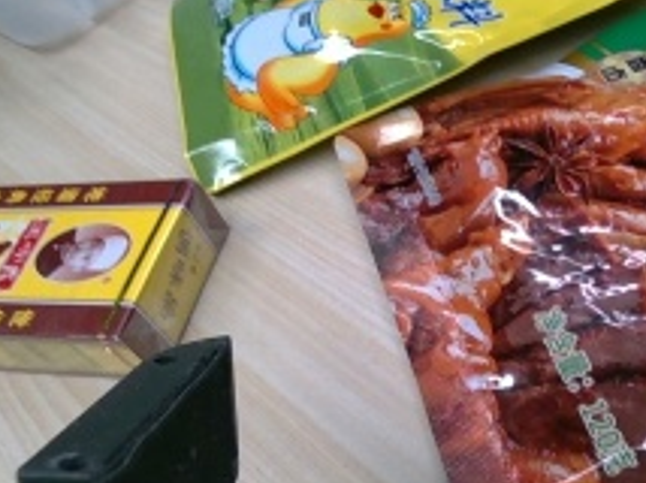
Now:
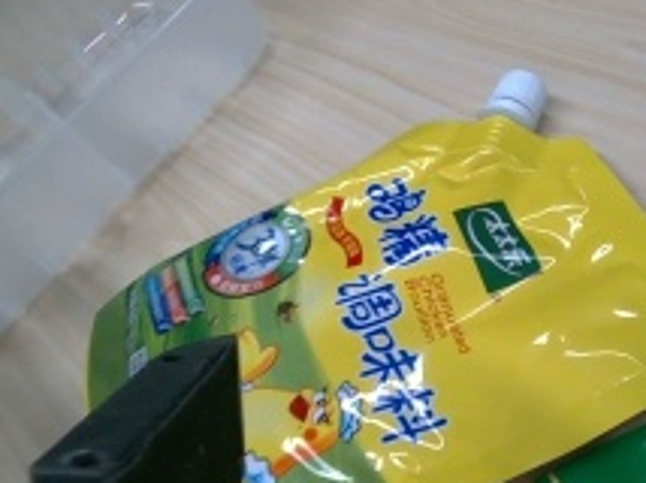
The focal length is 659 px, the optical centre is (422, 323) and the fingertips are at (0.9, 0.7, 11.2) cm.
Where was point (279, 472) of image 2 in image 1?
[359, 44]
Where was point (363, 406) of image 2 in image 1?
[431, 9]
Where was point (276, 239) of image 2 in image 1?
out of view
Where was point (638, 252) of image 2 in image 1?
out of view
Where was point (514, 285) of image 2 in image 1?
out of view
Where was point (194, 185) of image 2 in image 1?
out of view
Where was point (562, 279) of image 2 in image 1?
out of view
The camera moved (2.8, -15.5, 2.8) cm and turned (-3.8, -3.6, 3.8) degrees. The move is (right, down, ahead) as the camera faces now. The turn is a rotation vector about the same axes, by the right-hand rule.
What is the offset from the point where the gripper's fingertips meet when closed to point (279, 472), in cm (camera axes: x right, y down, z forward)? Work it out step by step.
Same point in image 1: (359, 44)
Lens distortion: small
Without the rotation = (359, 44) rotated by (3.8, 3.6, -3.8) degrees = (379, -4)
Parallax in y = -4 - 472 = -476 px
Pixels from centre = -4 - 323 = -327 px
Depth = (focal length * move down - pixels from centre * move ahead) / parallax = (659 * (-15.5) - (-327) * 2.8) / (-476) = (-10214.5 - (-915.6)) / (-476) = -9298.9 / (-476) = 19.5 cm
Right of the camera = (x - centre x) * depth / focal length = (279 - 422) * 19.5 / 659 = -4.2 cm
Down from the camera = (y - centre y) * depth / focal length = (472 - 323) * 19.5 / 659 = 4.4 cm
From the fingertips = (right, down, depth) - fingertips = (-4.2, 4.4, 19.5) - (0.9, 0.7, 11.2) = (-5.1, 3.7, 8.3) cm
Between the fingers? no
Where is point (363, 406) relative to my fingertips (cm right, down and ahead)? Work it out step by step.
Same point in image 1: (431, 9)
Lens distortion: small
Without the rotation = (431, 9) rotated by (3.8, 3.6, -3.8) degrees = (450, -48)
Parallax in y = -48 - 406 = -454 px
Pixels from centre = -48 - 323 = -371 px
Depth = (focal length * move down - pixels from centre * move ahead) / parallax = (659 * (-15.5) - (-371) * 2.8) / (-454) = (-10214.5 - (-1038.8)) / (-454) = -9175.7 / (-454) = 20.2 cm
Right of the camera = (x - centre x) * depth / focal length = (363 - 422) * 20.2 / 659 = -1.8 cm
Down from the camera = (y - centre y) * depth / focal length = (406 - 323) * 20.2 / 659 = 2.5 cm
From the fingertips = (right, down, depth) - fingertips = (-1.8, 2.5, 20.2) - (0.9, 0.7, 11.2) = (-2.7, 1.8, 9.0) cm
Between the fingers? no
